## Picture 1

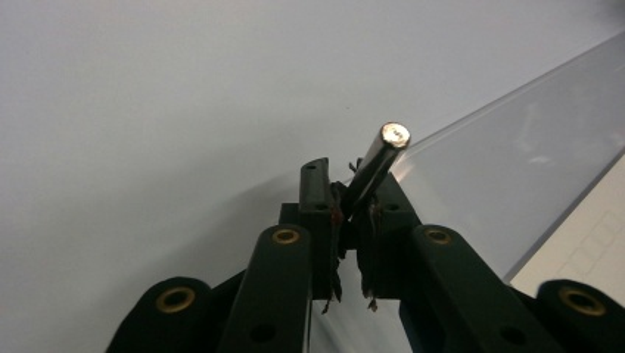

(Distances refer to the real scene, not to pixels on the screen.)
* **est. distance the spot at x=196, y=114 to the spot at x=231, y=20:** 62 millimetres
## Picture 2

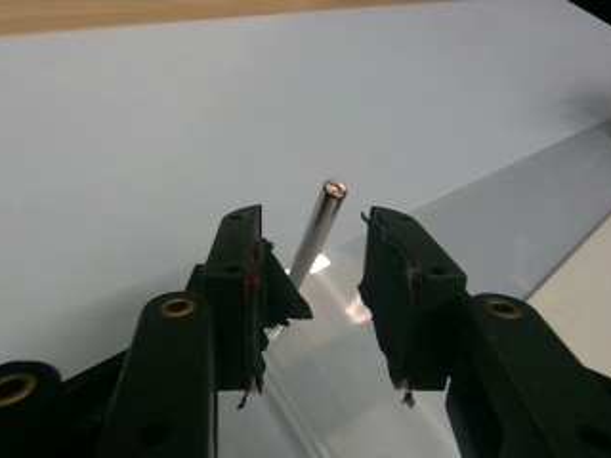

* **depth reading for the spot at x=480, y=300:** 74 millimetres
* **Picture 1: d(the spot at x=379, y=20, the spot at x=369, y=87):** 55 millimetres
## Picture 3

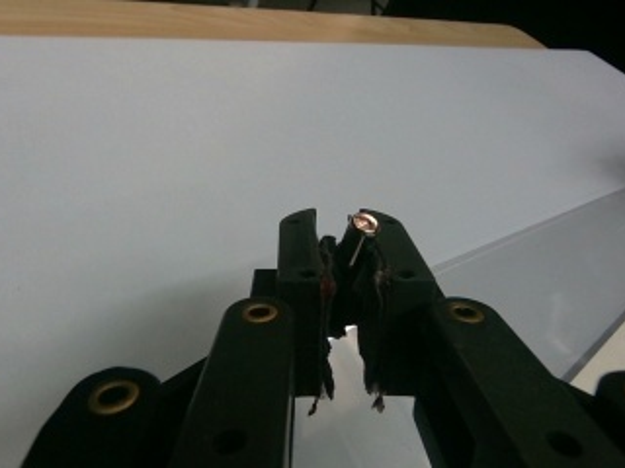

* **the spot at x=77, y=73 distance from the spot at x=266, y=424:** 207 millimetres
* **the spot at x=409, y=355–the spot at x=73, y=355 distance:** 93 millimetres
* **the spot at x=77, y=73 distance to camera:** 196 millimetres
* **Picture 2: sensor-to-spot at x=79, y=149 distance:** 176 millimetres
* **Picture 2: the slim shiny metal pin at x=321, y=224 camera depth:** 97 millimetres
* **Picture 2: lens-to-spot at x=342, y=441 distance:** 133 millimetres
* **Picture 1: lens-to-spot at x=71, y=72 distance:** 133 millimetres
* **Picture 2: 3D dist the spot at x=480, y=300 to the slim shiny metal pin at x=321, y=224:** 38 millimetres
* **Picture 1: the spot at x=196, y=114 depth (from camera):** 136 millimetres
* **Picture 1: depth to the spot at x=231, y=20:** 165 millimetres
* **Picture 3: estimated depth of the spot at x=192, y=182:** 174 millimetres
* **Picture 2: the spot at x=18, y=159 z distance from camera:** 164 millimetres
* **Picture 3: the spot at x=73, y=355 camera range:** 115 millimetres
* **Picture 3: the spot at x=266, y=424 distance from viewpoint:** 49 millimetres
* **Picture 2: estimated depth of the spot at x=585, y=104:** 349 millimetres
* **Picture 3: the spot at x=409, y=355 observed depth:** 76 millimetres
